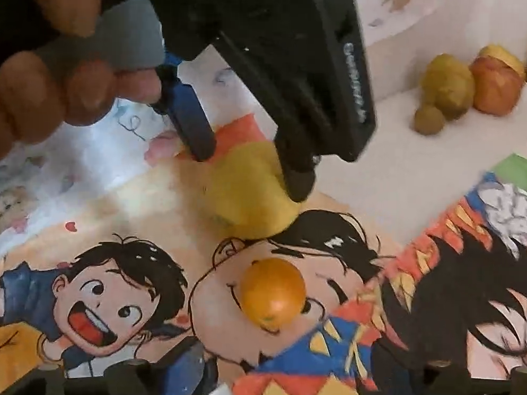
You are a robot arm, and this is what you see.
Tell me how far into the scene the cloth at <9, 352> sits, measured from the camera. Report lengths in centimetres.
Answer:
17.4 cm.
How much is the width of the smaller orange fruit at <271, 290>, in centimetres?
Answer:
3.3 cm.
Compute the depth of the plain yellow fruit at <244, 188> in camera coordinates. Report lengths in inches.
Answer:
8.1 in.
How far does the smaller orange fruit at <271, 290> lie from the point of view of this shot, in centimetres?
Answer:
18.4 cm.
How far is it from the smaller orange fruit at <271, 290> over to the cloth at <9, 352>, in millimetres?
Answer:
150 mm.
